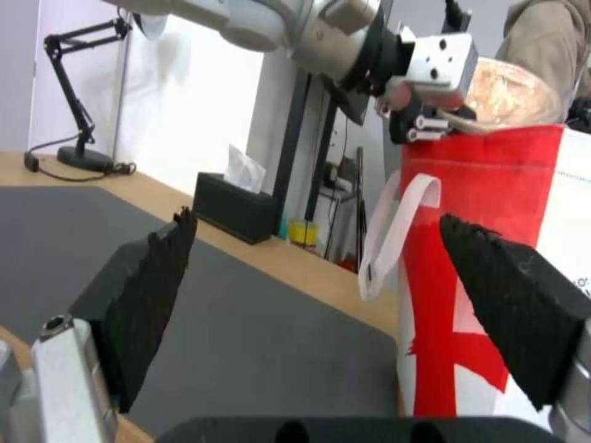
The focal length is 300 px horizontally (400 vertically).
camera range to the point at column 232, row 390: 14 inches
the point at column 39, row 89 depth: 47 inches
the point at column 196, row 371 distance from viewpoint: 14 inches
true distance the point at column 232, row 390 to the point at column 196, row 371: 2 inches
range to the point at column 120, row 187: 34 inches
the point at column 370, row 311 compared to the point at column 29, row 335, nearer: the point at column 29, row 335
